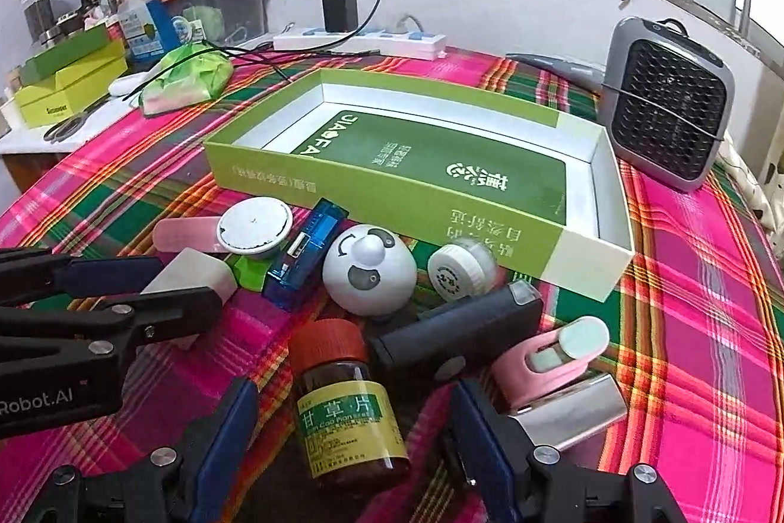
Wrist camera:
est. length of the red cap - 2.5 cm
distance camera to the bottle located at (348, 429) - 9.4 cm
